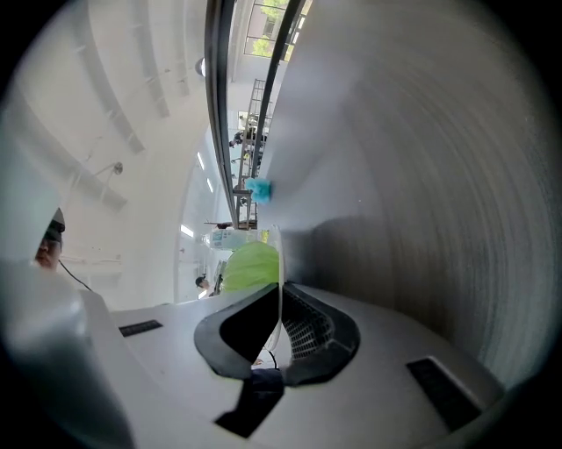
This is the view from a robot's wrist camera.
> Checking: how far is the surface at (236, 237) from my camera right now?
37 cm
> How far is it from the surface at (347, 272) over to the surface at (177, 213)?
320 cm
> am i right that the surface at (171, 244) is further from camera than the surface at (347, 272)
yes
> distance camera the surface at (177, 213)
239 cm
